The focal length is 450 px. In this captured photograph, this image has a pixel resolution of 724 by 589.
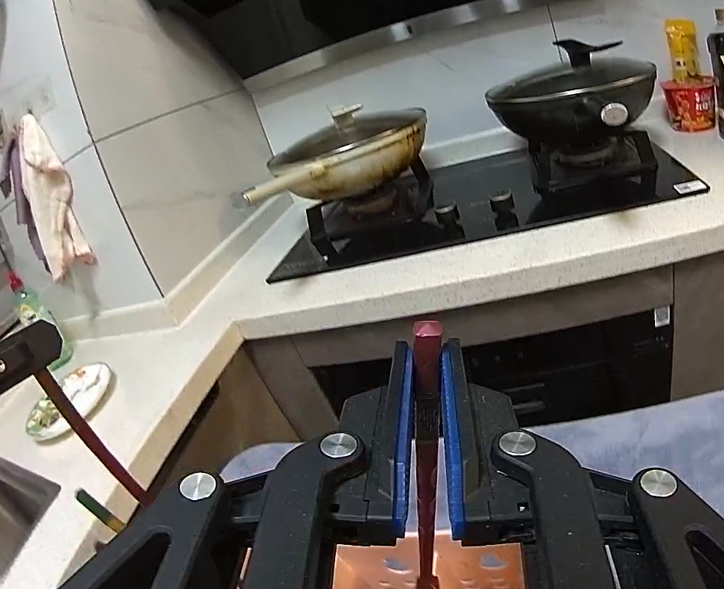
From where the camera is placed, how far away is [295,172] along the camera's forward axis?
66.8cm

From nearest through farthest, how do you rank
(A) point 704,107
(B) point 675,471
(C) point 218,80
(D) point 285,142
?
(B) point 675,471
(A) point 704,107
(C) point 218,80
(D) point 285,142

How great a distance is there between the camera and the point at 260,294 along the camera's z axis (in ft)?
2.559

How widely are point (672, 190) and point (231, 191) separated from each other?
2.946 ft

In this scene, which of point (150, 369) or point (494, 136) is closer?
point (150, 369)

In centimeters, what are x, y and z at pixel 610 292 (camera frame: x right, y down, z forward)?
(33.6, 0.4, 55.3)

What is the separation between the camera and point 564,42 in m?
0.642

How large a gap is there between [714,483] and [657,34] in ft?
3.318

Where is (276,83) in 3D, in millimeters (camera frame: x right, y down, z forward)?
(-228, -519, 1042)

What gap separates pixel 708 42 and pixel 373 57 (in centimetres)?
76.6

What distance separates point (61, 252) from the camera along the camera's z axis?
70.9 centimetres

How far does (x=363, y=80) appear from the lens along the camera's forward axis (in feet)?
3.385

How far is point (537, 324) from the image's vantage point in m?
0.607

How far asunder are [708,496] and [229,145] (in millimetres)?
1090

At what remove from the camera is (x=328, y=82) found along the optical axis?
1055 millimetres

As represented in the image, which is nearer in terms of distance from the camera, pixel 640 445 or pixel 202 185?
pixel 640 445

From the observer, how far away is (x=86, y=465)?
49.9cm

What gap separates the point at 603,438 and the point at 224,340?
1.816ft

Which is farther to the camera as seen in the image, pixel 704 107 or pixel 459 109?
pixel 459 109

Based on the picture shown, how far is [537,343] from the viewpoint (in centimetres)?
62.9

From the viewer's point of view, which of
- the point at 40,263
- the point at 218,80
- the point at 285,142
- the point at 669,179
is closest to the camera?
the point at 669,179

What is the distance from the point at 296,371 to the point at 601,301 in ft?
1.643

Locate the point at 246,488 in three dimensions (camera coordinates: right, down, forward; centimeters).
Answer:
(-2.2, 3.6, 7.9)
